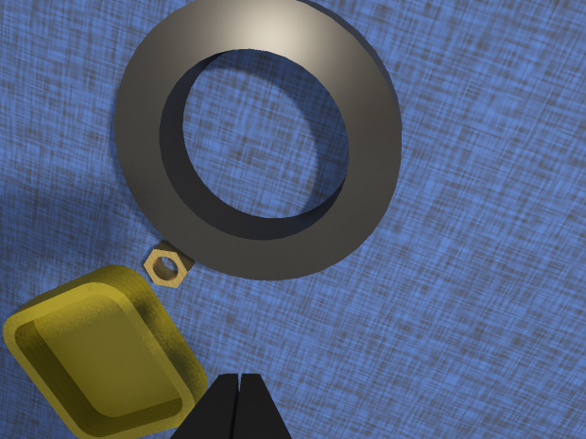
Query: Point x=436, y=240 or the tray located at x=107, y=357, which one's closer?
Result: point x=436, y=240
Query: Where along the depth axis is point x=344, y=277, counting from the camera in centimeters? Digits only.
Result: 24.3
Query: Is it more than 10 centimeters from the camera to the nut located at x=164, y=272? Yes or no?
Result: Yes
